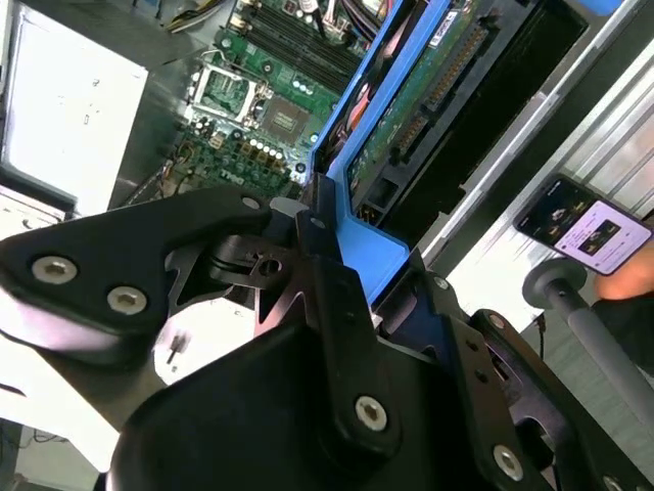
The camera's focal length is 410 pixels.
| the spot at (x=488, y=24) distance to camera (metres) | 0.111 |
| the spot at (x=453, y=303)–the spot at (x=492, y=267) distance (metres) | 0.444 |
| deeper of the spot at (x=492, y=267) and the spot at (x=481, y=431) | spot at (x=492, y=267) |
